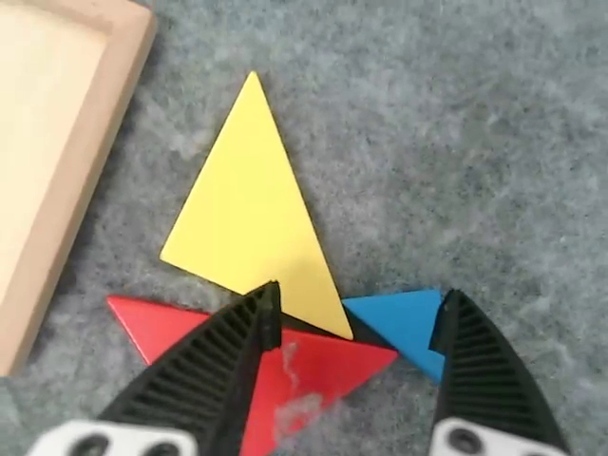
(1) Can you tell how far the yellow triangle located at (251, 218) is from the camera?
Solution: 14.1 centimeters
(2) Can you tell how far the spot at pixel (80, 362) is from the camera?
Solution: 13.8 centimeters
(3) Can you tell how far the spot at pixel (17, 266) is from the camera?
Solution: 13.0 centimeters
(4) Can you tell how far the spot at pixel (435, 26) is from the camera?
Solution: 16.3 centimeters
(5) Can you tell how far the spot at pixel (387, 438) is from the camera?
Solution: 14.9 centimeters
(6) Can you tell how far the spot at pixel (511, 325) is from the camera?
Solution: 15.7 centimeters
